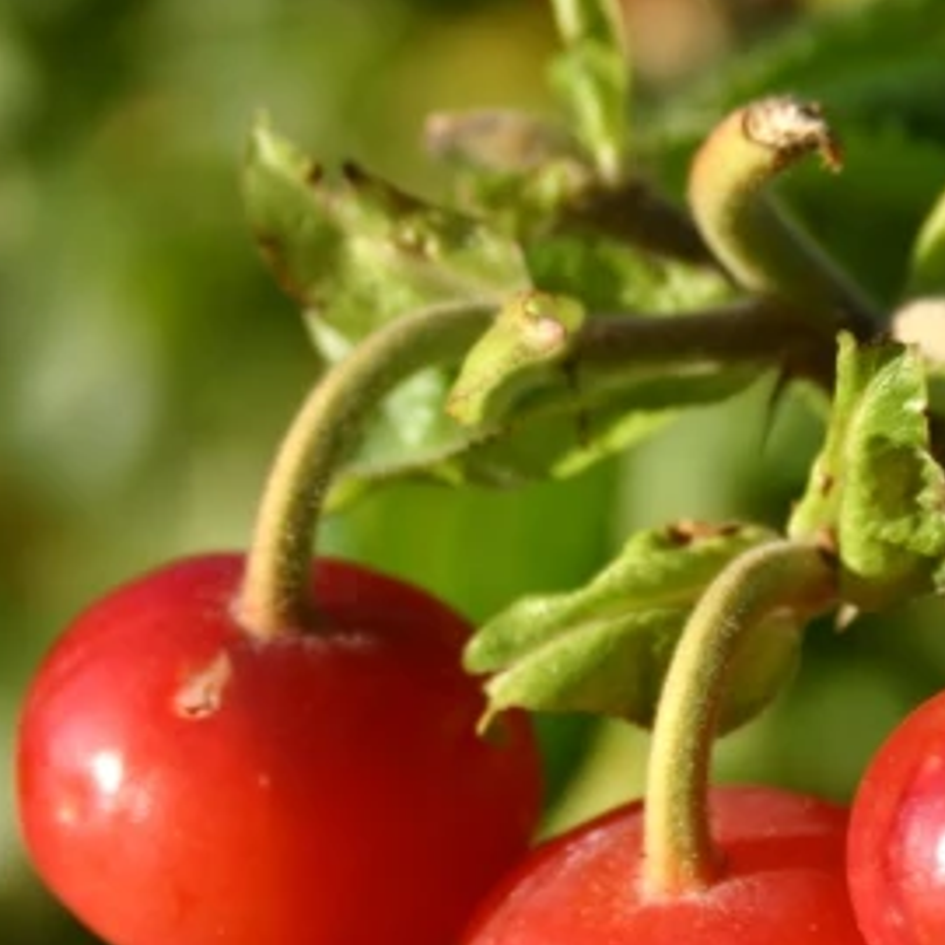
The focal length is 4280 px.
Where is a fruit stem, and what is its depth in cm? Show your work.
Position in the image: (701, 701)
Edge pixels: (645, 890), (775, 540)
Size in the image = sqrt((775 - 645)**2 + (890 - 540)**2) = 373 px
Physical size ~ 1.5 cm
Distance from the camera = focal length * physical size / size in the image = 4280 * 1.5 / 373 = 17.2 cm
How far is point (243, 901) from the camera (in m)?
0.18
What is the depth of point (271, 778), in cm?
18.0
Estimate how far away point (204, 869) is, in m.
0.18
